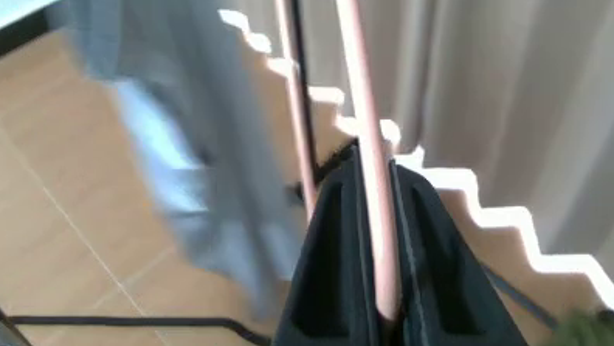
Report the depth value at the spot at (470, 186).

About 1.287 metres from the camera.

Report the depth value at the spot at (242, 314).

About 1.154 metres from the camera.

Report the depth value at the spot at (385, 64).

About 1.169 metres from the camera.

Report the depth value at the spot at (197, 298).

About 1.181 metres from the camera.

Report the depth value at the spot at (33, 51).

About 1.794 metres from the camera.

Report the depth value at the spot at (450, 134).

About 1.181 metres from the camera.

